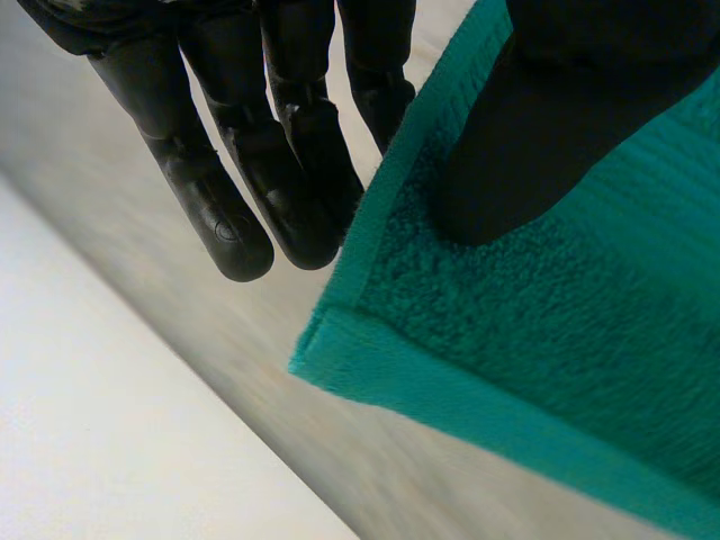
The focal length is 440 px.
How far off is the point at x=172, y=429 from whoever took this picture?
610 millimeters.

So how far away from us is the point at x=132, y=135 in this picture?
725 millimeters.

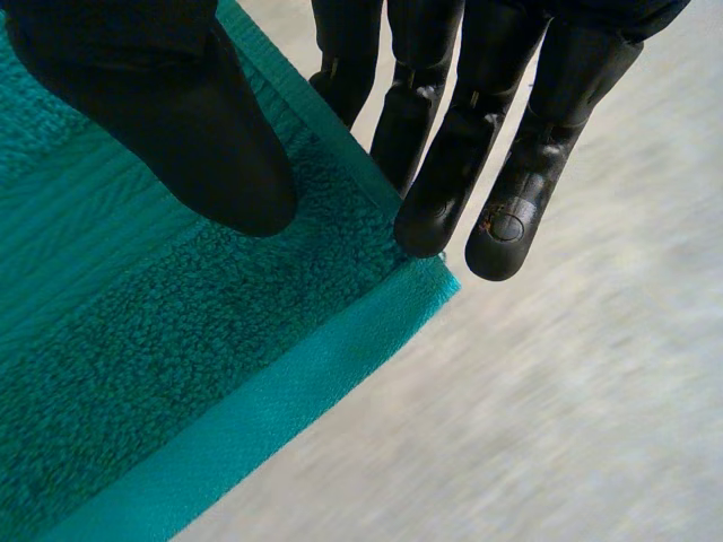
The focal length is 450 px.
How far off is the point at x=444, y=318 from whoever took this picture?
615 millimeters.

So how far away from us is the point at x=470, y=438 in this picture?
608 millimeters.

